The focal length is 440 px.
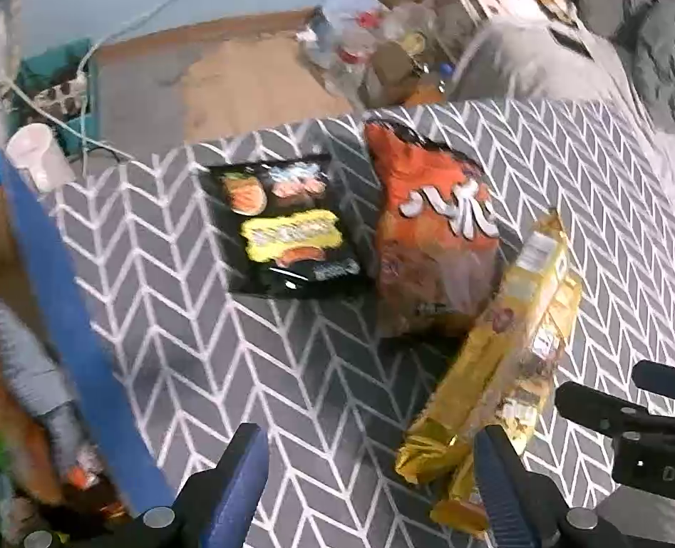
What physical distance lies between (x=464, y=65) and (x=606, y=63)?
424 mm

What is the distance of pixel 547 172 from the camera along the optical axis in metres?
0.382

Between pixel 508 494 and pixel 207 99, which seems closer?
pixel 508 494

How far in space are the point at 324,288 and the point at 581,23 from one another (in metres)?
1.260

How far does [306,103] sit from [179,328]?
1071mm

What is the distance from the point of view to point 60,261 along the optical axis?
0.236 m

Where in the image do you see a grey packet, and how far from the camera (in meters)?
(22, 366), 0.109 meters

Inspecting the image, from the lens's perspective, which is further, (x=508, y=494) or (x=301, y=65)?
(x=301, y=65)

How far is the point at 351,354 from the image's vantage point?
282mm

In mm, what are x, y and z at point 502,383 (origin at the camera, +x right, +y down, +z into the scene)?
(103, 68, 255)

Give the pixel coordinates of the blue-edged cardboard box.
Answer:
[43, 266]

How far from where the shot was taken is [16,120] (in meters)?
0.884

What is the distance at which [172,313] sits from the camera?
0.876ft

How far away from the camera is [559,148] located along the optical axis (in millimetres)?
399

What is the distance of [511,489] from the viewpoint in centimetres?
8.2

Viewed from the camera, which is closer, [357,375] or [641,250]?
[357,375]

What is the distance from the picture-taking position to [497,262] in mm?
277

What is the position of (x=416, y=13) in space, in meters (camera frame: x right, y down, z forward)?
(0.201, -0.721, 1.031)

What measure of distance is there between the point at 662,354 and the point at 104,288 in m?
0.491
